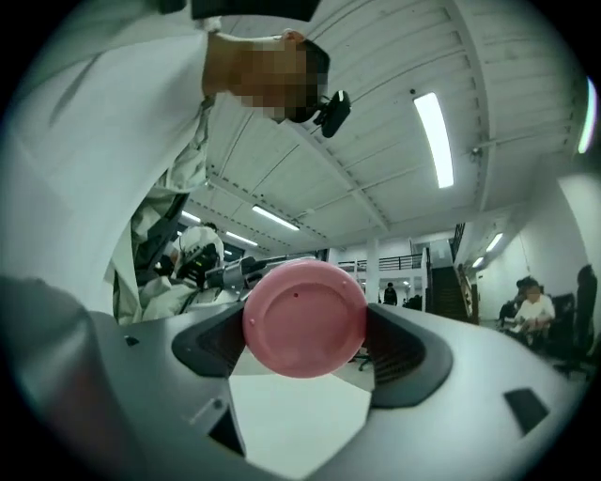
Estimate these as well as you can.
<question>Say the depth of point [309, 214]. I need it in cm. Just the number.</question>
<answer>338.2</answer>
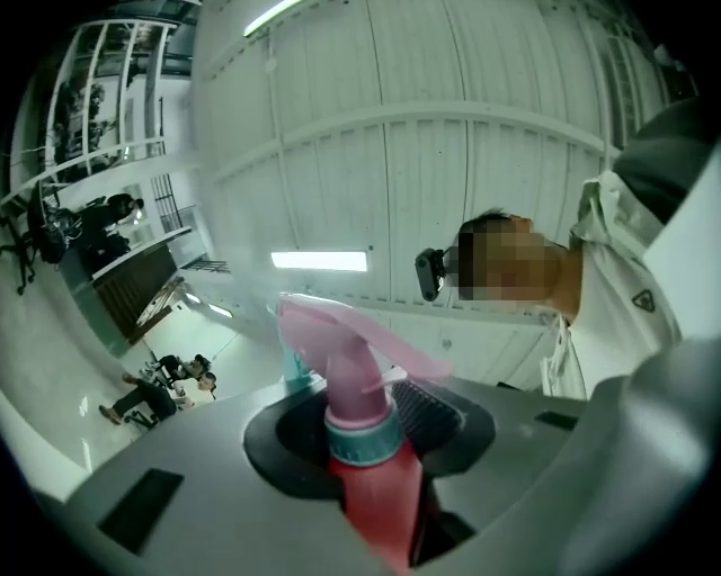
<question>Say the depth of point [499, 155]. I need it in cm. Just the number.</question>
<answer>104.3</answer>
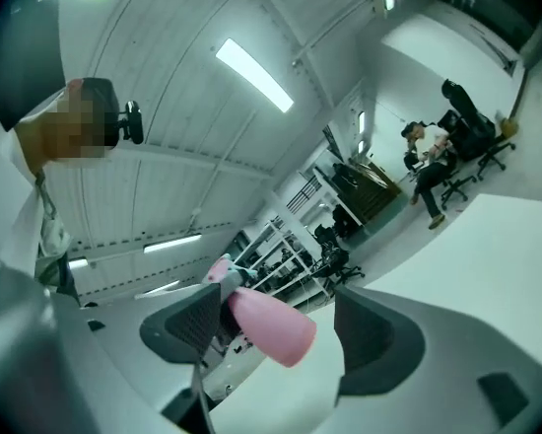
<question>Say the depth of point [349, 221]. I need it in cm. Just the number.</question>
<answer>440.2</answer>
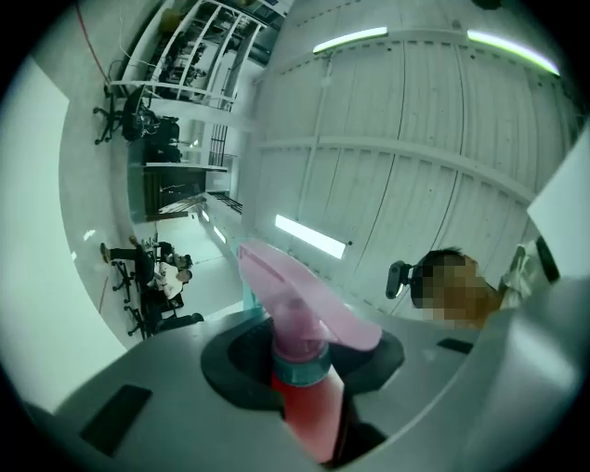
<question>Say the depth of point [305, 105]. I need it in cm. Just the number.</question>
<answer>191.3</answer>
